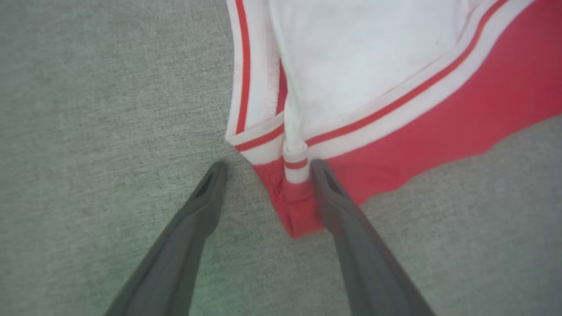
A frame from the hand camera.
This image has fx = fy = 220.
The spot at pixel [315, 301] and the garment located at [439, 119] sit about 103 millimeters from each other.
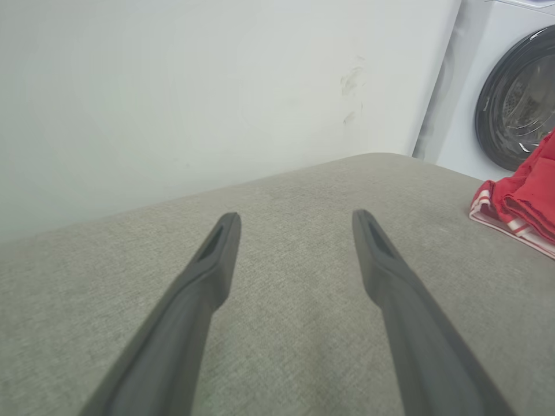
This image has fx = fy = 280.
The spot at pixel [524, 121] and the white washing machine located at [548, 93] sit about 108 millimeters from each other.
